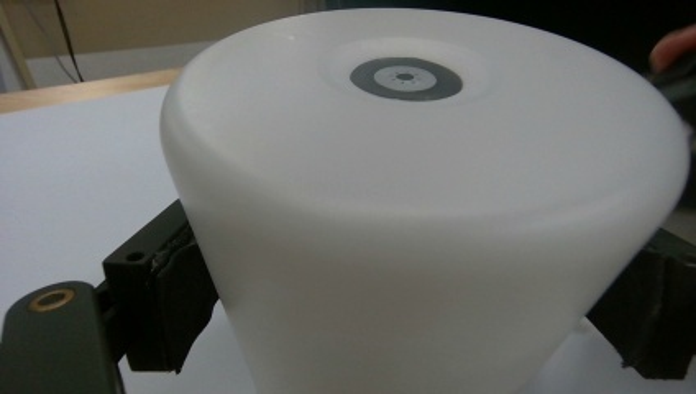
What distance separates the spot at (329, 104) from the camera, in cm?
Close to 6.5 cm.
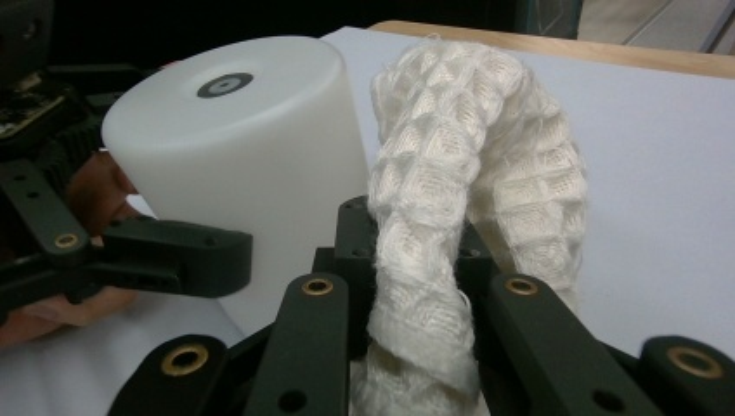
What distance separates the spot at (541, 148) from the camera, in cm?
Close to 10.8 cm.
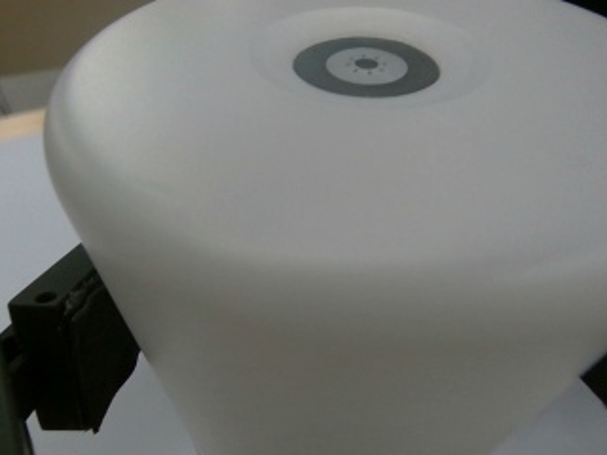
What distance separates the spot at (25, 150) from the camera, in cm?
Close to 31.5 cm.
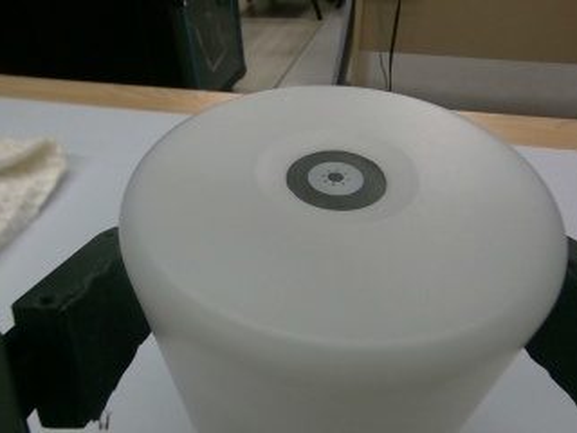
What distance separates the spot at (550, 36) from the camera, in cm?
Close to 126.7 cm.
